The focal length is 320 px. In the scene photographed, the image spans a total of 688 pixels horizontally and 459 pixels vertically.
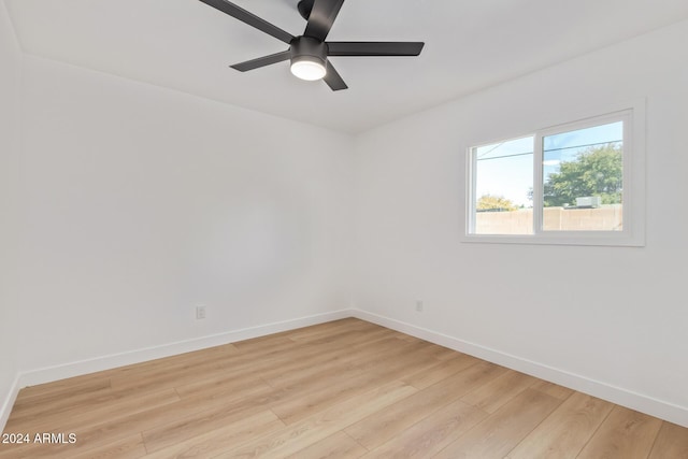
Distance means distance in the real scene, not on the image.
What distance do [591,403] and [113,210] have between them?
12.8ft

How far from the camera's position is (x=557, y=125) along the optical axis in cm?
247

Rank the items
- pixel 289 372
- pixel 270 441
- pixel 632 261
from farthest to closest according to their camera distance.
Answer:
pixel 289 372, pixel 632 261, pixel 270 441

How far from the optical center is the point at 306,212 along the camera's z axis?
12.6ft

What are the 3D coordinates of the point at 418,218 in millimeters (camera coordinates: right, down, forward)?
(826, -119, 3486)

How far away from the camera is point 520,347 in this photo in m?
2.65

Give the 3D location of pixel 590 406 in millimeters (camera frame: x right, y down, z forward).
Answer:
(1660, 1193, 2121)

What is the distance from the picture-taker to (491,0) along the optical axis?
1.79 m

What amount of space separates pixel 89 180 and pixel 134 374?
1.60m

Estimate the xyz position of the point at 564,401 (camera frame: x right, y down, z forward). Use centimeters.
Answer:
(153, 119, 219)

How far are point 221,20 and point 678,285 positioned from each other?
3268 mm

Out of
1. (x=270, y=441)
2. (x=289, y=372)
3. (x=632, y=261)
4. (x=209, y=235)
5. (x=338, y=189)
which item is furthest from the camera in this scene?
(x=338, y=189)

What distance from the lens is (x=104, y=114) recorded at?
259cm

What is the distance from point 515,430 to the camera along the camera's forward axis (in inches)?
74.1

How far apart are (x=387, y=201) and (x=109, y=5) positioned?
294 cm

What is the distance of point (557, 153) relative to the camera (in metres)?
2.51

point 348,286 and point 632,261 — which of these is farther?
point 348,286

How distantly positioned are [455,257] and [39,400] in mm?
3434

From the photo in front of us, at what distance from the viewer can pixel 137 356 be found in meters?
2.72

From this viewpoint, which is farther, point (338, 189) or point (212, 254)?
point (338, 189)

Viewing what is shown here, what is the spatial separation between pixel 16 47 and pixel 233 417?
9.28 feet

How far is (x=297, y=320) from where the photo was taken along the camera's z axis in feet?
12.3

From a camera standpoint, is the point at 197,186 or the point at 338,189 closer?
the point at 197,186
